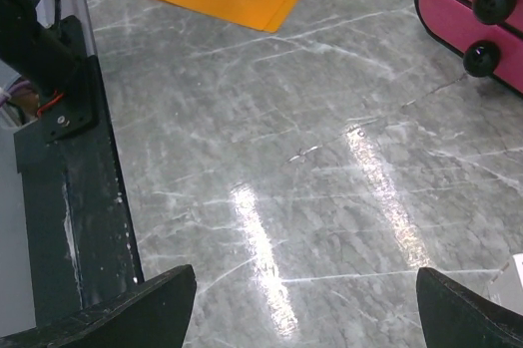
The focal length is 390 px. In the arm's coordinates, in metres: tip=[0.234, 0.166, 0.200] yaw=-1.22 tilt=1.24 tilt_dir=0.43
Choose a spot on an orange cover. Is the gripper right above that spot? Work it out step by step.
Orange cover: at (260, 10)
Where the gripper would land: (364, 330)
Gap right in the picture ≈ -0.109 m
Gap up in the picture ≈ 0.374 m
Picture right, in the arm's axes = (cos(yaw), sin(yaw)) = (cos(-1.22), sin(-1.22)) = (0.344, -0.939)
Picture up, in the arm's axes = (-sin(yaw), cos(yaw)) = (0.939, 0.344)
Move = gap right · picture right + gap up · picture up = -0.109 · (0.344, -0.939) + 0.374 · (0.939, 0.344) = (0.314, 0.231) m
Goal = tip + move = (0.234, 0.166) + (0.314, 0.231) = (0.548, 0.397) m
Distance to move = √(0.314² + 0.231²) = 0.390 m
Lined up (within 0.02 m)? 0.390 ≥ 0.02, so no
